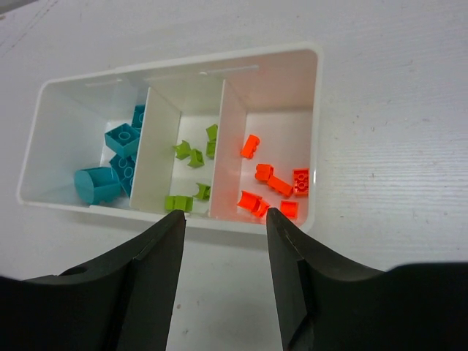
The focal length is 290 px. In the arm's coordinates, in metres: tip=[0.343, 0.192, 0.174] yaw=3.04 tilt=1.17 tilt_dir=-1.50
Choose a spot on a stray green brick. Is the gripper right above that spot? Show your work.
Stray green brick: pixel (195, 162)
Going straight down, the gripper lands at: (259, 224)
Error right in the image ≈ -0.093 m
Error up in the image ≈ 0.078 m
Image right, in the arm's axes = (cos(yaw), sin(yaw)) = (cos(3.04), sin(3.04)) = (-0.995, 0.101)
Image up, in the arm's axes = (-sin(yaw), cos(yaw)) = (-0.101, -0.995)
Move = error right × image right + error up × image up = -0.093 × (-0.995, 0.101) + 0.078 × (-0.101, -0.995) = (0.085, -0.087) m
New position = tip + move = (0.343, 0.192) + (0.085, -0.087) = (0.428, 0.105) m
Length of the move = √(0.085² + (-0.087)²) = 0.122 m
Lined up (within 0.02 m)? 0.122 ≥ 0.02, so no
